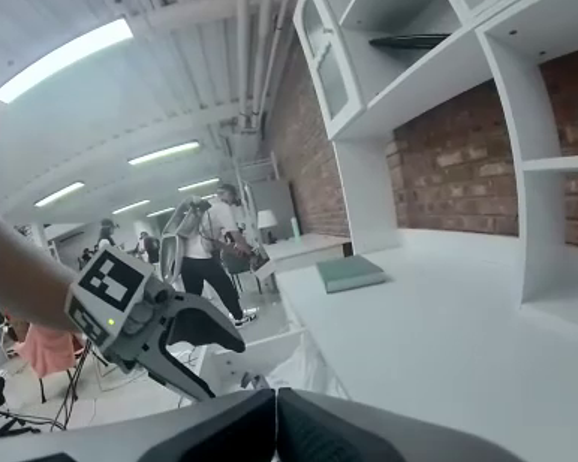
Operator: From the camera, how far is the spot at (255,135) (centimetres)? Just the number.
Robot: 394.3
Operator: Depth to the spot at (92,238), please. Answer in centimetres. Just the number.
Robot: 381.6
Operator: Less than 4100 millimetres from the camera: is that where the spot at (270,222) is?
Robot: yes
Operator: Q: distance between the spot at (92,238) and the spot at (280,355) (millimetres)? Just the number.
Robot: 5261
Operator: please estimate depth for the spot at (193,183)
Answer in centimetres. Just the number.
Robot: 428.4
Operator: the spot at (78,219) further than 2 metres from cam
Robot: yes
